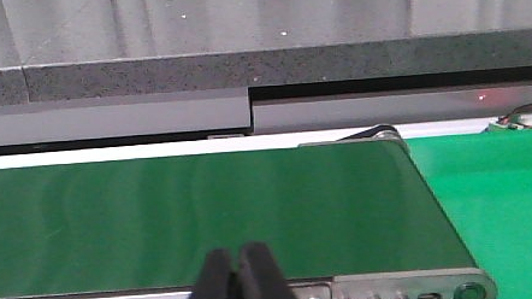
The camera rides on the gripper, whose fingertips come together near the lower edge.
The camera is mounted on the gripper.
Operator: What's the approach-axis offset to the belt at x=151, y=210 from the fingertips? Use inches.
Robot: 9.1
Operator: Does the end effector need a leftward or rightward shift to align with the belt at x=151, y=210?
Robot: left
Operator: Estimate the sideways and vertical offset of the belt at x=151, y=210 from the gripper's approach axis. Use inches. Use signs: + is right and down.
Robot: (-2.2, 4.2)
